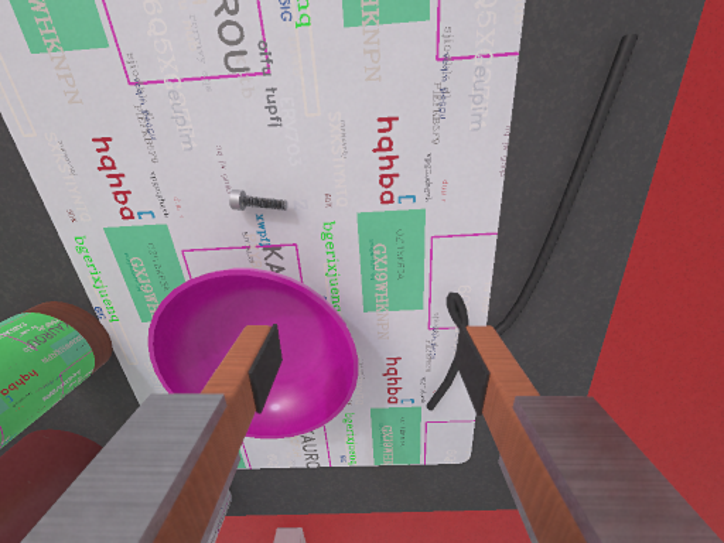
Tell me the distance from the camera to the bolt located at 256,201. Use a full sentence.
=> The z-distance from the camera to the bolt located at 256,201 is 162 millimetres.
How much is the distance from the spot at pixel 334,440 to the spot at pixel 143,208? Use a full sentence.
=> The straight-line distance between the spot at pixel 334,440 and the spot at pixel 143,208 is 221 millimetres.
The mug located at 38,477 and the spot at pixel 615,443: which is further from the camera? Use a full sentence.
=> Of the pair the mug located at 38,477 and the spot at pixel 615,443, the one farther out is the mug located at 38,477.
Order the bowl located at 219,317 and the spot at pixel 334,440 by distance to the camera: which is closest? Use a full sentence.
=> In the comparison between the bowl located at 219,317 and the spot at pixel 334,440, the closer to the camera is the bowl located at 219,317.
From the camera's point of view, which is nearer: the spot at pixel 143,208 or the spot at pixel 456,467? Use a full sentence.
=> Of the spot at pixel 143,208 and the spot at pixel 456,467, the lower depth value goes to the spot at pixel 143,208.
